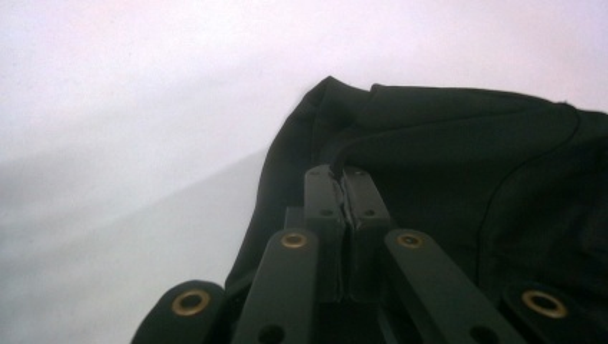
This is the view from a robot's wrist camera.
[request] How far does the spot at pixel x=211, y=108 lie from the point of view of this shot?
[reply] ~16.6 cm.
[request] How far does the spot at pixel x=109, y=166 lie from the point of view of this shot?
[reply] ~14.1 cm.
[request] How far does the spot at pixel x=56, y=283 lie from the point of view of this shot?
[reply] ~11.7 cm.
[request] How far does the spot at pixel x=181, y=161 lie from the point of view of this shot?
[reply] ~14.9 cm.
